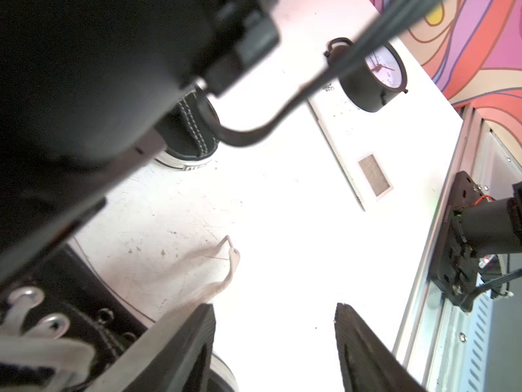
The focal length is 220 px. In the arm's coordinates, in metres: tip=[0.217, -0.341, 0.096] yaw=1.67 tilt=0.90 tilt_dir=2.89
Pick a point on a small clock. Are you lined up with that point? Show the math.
Small clock: at (379, 73)
Spot straight below the gripper: (229, 300)
Offset right in the image ≈ 0.159 m
Offset up in the image ≈ 0.237 m
Image right, in the arm's axes = (cos(yaw), sin(yaw)) = (cos(1.67), sin(1.67)) = (-0.099, 0.995)
Image up, in the arm's axes = (-sin(yaw), cos(yaw)) = (-0.995, -0.099)
Move = offset right × image right + offset up × image up = 0.159 × (-0.099, 0.995) + 0.237 × (-0.995, -0.099) = (-0.252, 0.135) m
Target = tip + move = (0.217, -0.341) + (-0.252, 0.135) = (-0.035, -0.206) m
Length of the move = √((-0.252)² + 0.135²) = 0.286 m
Lined up (within 0.02 m)? 0.286 ≥ 0.02, so no
